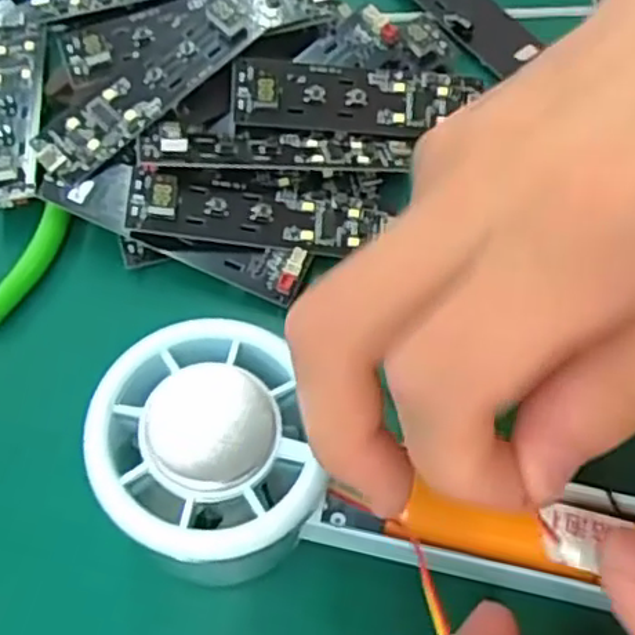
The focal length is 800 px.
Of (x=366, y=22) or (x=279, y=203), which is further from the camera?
(x=366, y=22)

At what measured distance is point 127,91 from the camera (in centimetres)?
27.4

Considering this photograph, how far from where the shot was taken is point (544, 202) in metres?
0.146

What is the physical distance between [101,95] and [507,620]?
0.208 meters

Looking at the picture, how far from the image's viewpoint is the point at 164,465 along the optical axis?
0.593ft

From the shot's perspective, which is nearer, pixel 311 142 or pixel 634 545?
pixel 634 545

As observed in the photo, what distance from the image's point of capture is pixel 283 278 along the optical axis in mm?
259

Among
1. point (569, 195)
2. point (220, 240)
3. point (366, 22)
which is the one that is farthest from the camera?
point (366, 22)

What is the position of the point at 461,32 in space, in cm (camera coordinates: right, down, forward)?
(5.6, -11.0, 31.0)

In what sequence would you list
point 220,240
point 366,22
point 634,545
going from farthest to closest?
1. point 366,22
2. point 220,240
3. point 634,545

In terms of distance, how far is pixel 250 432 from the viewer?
0.607 feet

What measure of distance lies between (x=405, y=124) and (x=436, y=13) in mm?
60

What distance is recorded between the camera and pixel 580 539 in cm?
19.8

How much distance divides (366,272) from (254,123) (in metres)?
0.142

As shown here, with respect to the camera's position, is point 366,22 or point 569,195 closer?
point 569,195

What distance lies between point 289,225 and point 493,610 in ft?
0.456

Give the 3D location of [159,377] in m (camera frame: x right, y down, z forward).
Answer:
(-0.038, 0.014, 0.190)

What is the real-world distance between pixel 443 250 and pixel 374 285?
15mm

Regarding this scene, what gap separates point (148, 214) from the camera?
0.256 metres

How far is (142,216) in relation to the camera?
0.842ft

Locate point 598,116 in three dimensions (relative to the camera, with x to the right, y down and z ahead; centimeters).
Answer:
(5.5, -3.9, 15.7)

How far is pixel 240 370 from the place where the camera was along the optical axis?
7.51 inches

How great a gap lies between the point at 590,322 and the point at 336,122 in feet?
0.547
